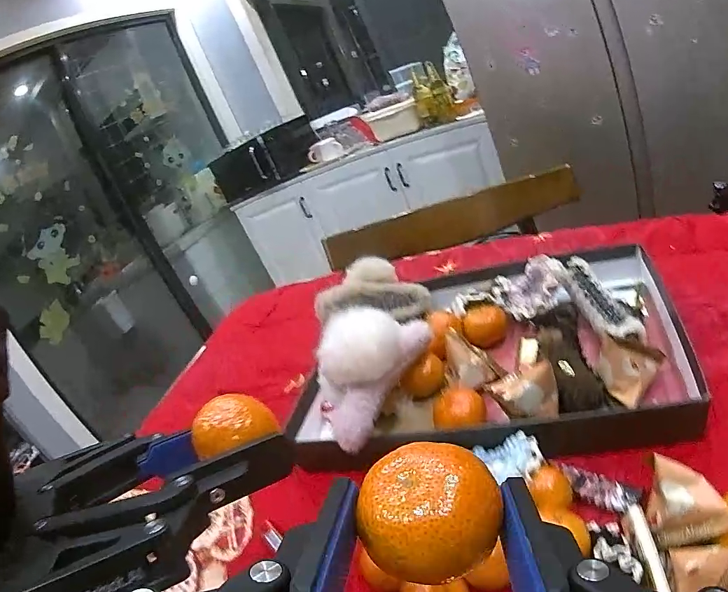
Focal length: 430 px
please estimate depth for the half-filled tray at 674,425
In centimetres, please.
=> about 19.9cm
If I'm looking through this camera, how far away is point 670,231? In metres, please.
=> about 0.402m
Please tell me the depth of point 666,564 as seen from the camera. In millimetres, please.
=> about 148mm
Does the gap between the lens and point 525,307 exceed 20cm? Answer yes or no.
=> yes
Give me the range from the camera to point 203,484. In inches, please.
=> about 5.3in
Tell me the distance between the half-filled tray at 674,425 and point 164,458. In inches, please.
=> about 11.0in
